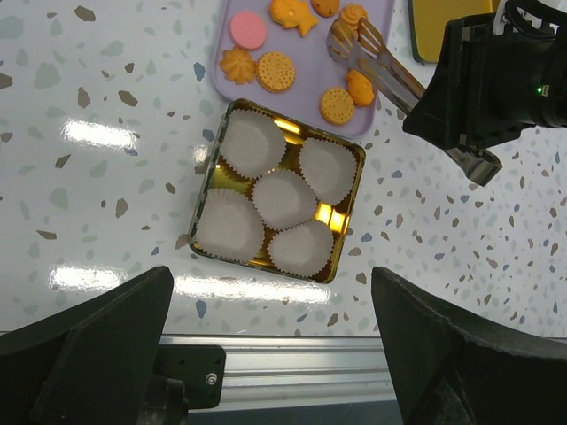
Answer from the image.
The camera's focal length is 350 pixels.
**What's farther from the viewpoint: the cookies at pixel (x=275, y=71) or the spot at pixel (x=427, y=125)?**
cookies at pixel (x=275, y=71)

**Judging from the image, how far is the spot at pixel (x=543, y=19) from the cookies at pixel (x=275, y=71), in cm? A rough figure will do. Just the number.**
26

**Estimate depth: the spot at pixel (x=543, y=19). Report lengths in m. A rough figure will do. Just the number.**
0.25

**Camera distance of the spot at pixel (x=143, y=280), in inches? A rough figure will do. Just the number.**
5

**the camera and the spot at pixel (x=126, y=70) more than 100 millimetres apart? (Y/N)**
Y

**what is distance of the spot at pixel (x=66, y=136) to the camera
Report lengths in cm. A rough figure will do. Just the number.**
35

